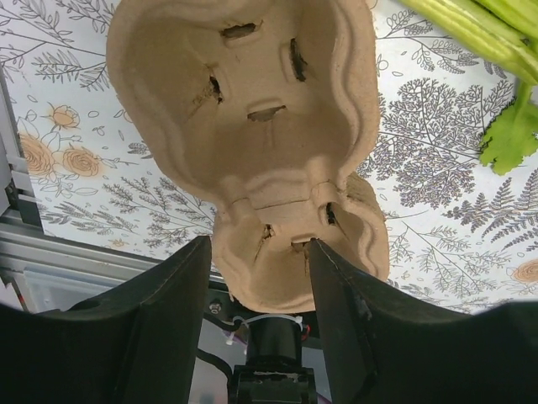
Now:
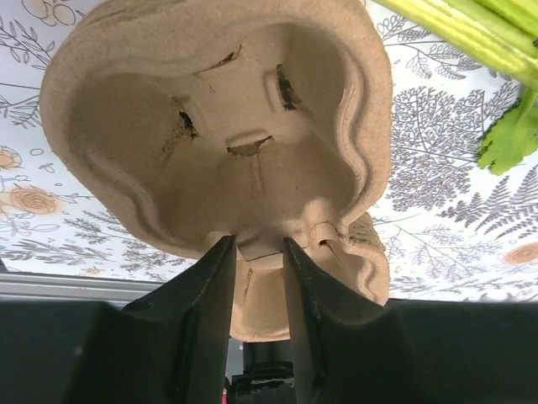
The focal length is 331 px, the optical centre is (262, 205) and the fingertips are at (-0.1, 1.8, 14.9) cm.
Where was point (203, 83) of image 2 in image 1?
[230, 52]
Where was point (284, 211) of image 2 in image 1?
[289, 163]
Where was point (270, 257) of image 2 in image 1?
[276, 207]
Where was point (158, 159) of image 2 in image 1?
[188, 107]
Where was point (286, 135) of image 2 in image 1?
[297, 105]
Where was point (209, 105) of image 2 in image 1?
[234, 73]
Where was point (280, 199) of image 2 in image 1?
[287, 154]
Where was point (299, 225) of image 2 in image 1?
[302, 176]
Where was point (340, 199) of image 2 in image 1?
[339, 154]
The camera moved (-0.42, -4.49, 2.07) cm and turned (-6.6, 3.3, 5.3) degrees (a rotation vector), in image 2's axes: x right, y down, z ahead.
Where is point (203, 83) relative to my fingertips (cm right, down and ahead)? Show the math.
In image 1: (230, 52)
Lens distortion: small
Without the rotation = (230, 52) rotated by (6.6, -3.3, -5.3) degrees = (191, 6)
Disparity in y = 6 - 83 = -77 px
Pixels from centre = 6 - 205 = -199 px
Depth = (focal length * move down - pixels from centre * move ahead) / disparity = (331 * (-4.49) - (-199) * 2.07) / (-77) = (-1486.19 - (-411.93)) / (-77) = -1074.26 / (-77) = 14.0 cm
Right of the camera = (x - centre x) * depth / focal length = (203 - 262) * 14.0 / 331 = -2.5 cm
Down from the camera = (y - centre y) * depth / focal length = (83 - 205) * 14.0 / 331 = -5.2 cm
From the fingertips = (right, down, depth) - fingertips = (-2.5, -5.2, 14.0) - (-0.1, 1.8, 14.9) = (-2.4, -7.0, -0.9) cm
Between the fingers? no
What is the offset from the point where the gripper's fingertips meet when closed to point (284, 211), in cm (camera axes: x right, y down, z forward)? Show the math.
In image 1: (289, 163)
Lens distortion: small
Without the rotation = (289, 163) rotated by (6.6, -3.3, -5.3) degrees = (264, 122)
Disparity in y = 122 - 211 = -89 px
Pixels from centre = 122 - 205 = -83 px
Depth = (focal length * move down - pixels from centre * move ahead) / disparity = (331 * (-4.49) - (-83) * 2.07) / (-89) = (-1486.19 - (-171.81)) / (-89) = -1314.38 / (-89) = 14.8 cm
Right of the camera = (x - centre x) * depth / focal length = (284 - 262) * 14.8 / 331 = 1.0 cm
Down from the camera = (y - centre y) * depth / focal length = (211 - 205) * 14.8 / 331 = 0.3 cm
From the fingertips = (right, down, depth) - fingertips = (1.0, 0.3, 14.8) - (-0.1, 1.8, 14.9) = (1.1, -1.5, -0.1) cm
Between the fingers? maybe
